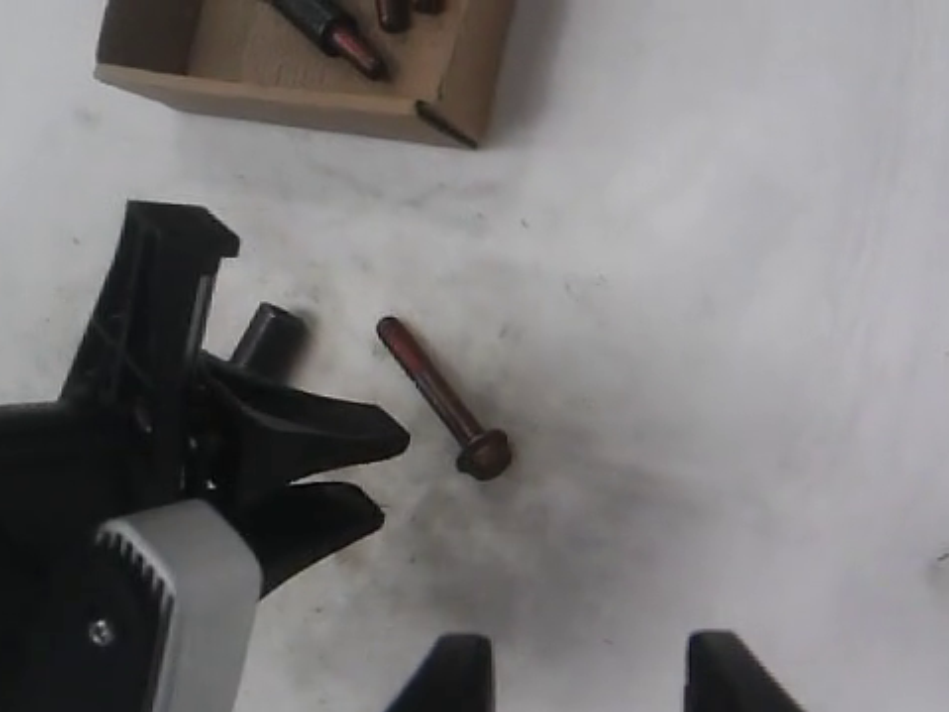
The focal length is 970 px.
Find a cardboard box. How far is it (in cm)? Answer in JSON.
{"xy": [450, 90], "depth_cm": 32.4}
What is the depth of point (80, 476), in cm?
21.4
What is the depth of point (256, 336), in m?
0.366
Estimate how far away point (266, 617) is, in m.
0.372
